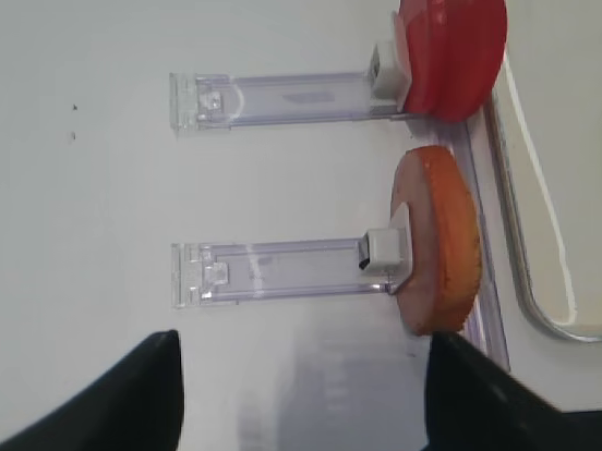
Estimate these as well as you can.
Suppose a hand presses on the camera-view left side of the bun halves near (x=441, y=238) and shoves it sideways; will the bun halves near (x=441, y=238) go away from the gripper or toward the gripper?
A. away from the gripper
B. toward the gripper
A
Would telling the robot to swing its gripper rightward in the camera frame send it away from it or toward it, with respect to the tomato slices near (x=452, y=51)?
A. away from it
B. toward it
B
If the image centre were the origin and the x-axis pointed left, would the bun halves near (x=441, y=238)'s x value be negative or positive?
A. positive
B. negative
B
